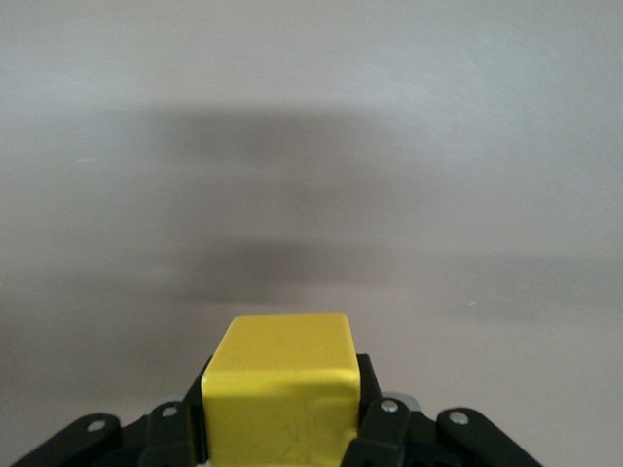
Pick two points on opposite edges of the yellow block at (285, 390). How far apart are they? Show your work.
Actual size ≈ 5.1 cm
Opposite edges: (201, 390), (359, 390)
Size in pixels = 359 − 201 = 158 px
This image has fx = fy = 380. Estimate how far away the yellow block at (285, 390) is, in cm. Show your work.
Distance from the camera = focal length × actual size / size in pixels = 380 × 5.1 / 158 = 12.3 cm
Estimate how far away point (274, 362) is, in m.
0.126
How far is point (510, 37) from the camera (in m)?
0.236
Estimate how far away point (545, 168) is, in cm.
25.7
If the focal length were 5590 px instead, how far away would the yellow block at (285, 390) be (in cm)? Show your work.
Distance from the camera = focal length × actual size / size in pixels = 5590 × 5.1 / 158 = 180.4 cm
